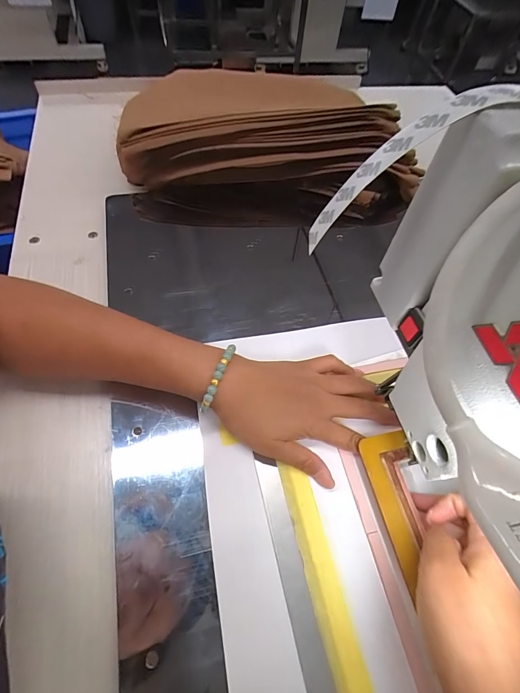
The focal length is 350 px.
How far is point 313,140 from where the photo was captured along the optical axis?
1.498ft

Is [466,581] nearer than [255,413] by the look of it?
Yes

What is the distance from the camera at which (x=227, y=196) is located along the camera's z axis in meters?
0.50

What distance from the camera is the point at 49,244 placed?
43.5 centimetres

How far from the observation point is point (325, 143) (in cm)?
45.6

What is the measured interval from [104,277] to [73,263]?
0.04 metres

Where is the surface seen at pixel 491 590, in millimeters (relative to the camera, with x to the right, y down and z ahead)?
(126, 133, 193)

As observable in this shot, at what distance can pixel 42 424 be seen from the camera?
314 millimetres

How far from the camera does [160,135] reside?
0.43m

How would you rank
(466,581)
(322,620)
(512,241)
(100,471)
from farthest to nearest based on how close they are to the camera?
1. (100,471)
2. (322,620)
3. (466,581)
4. (512,241)

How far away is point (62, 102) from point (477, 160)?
0.70 m

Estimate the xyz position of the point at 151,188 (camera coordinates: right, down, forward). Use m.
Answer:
(-0.151, -0.219, 0.490)

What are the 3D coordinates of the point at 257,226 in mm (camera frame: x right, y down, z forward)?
(-4, -186, 551)

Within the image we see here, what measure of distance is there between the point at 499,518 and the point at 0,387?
38.0 centimetres

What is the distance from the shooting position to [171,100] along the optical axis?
63.5cm

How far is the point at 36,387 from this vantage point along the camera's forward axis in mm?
329

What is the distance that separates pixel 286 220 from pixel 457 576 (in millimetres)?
473

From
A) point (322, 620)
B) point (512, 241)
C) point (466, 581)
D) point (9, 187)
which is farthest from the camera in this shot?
point (9, 187)

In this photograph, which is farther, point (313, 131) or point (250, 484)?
point (313, 131)

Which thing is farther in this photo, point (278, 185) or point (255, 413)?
point (278, 185)

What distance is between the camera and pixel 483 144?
15.1cm

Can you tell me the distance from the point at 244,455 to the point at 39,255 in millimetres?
348

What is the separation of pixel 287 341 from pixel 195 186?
0.26m
